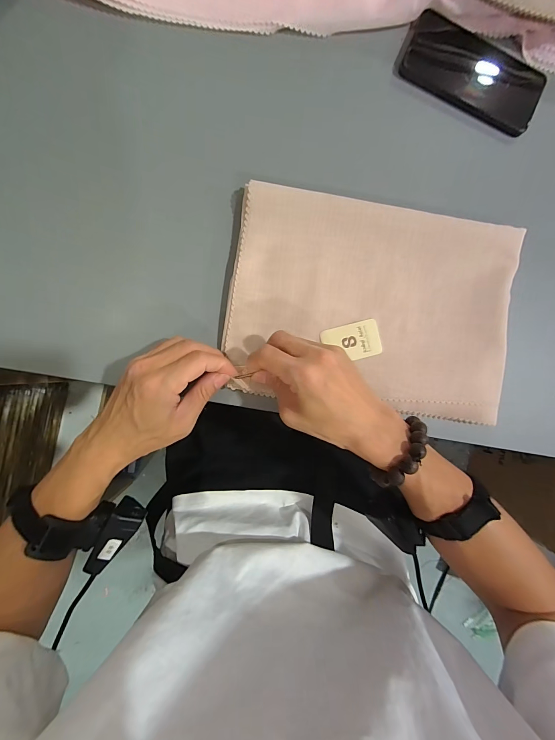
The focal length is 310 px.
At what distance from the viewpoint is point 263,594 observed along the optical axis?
12.80 inches

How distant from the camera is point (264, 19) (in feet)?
1.13

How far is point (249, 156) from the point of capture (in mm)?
407

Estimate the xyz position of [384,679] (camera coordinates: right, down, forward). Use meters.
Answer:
(0.077, 0.221, 0.224)

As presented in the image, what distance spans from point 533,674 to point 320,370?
27.4 centimetres

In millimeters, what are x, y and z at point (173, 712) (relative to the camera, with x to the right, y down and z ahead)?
(-70, 233, 213)

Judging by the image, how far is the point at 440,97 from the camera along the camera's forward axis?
1.191 ft

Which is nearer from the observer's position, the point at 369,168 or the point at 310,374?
the point at 310,374

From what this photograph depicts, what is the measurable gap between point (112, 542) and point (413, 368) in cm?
35.3

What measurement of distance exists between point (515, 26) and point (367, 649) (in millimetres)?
660

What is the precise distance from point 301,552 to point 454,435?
22.4 centimetres

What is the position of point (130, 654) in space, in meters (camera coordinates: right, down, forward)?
(-0.107, 0.207, 0.228)

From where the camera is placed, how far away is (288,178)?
1.377 feet

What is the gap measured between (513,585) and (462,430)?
0.15 meters

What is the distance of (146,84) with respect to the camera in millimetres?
356

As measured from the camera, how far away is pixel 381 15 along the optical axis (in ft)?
1.14

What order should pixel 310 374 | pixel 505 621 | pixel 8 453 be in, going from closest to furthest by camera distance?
1. pixel 310 374
2. pixel 505 621
3. pixel 8 453

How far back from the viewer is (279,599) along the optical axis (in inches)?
12.96

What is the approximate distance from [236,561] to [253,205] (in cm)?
38.0

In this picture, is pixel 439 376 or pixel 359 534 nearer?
pixel 439 376

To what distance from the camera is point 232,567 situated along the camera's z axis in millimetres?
338

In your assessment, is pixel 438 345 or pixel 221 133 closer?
pixel 438 345

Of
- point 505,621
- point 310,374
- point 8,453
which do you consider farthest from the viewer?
point 8,453
